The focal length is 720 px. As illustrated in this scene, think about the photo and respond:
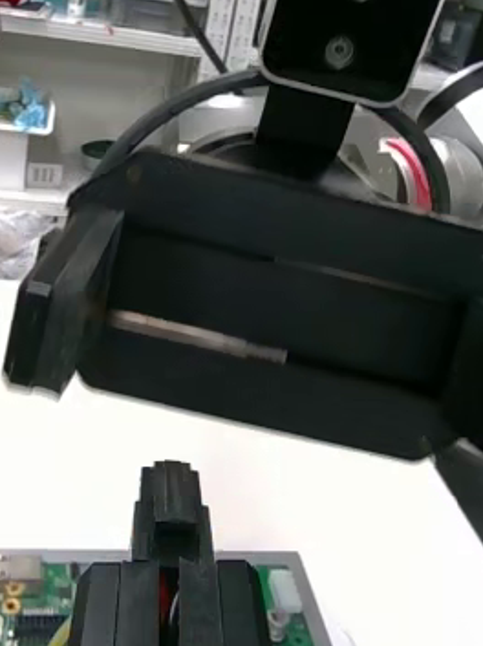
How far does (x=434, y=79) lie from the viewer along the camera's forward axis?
9.472 feet

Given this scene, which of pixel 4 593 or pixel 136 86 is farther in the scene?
pixel 136 86

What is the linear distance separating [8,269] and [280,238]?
2.545 metres

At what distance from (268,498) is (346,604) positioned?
0.128m

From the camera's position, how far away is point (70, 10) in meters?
2.509

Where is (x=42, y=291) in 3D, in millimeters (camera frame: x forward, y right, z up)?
(120, -34, 5)

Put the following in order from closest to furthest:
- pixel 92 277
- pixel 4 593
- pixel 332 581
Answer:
pixel 92 277
pixel 4 593
pixel 332 581

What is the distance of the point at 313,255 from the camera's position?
0.589ft

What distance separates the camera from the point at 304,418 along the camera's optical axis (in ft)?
0.619

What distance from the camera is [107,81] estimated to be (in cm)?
291.8

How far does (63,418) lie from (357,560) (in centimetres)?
32.3

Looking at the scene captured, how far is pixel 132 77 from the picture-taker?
115.75 inches

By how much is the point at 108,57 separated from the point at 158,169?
2941 mm

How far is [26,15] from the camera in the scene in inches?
90.69

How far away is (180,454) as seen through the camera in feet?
2.449

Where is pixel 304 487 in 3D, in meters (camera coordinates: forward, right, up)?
(0.744, 0.062, -0.164)

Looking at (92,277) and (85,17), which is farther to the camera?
(85,17)

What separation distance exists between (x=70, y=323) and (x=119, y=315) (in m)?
0.053

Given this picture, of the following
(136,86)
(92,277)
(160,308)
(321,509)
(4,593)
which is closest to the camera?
(92,277)

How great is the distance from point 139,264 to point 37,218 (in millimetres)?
2717

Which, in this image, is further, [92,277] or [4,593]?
[4,593]

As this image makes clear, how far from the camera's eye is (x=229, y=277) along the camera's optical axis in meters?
0.180

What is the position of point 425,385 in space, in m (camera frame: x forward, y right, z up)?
(0.189, 0.047, -0.016)
